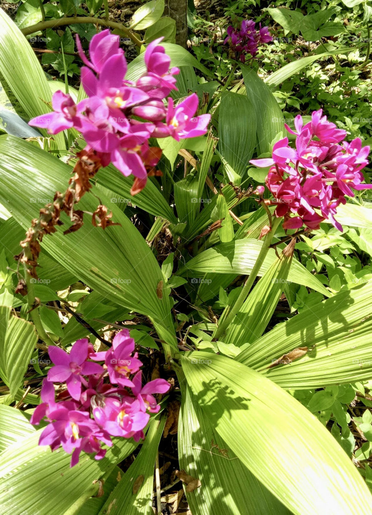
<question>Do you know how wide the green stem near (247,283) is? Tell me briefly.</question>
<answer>Around 0.7 centimetres across.</answer>
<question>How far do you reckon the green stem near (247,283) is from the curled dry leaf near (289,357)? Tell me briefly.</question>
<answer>Roughly 7.6 centimetres in a straight line.</answer>
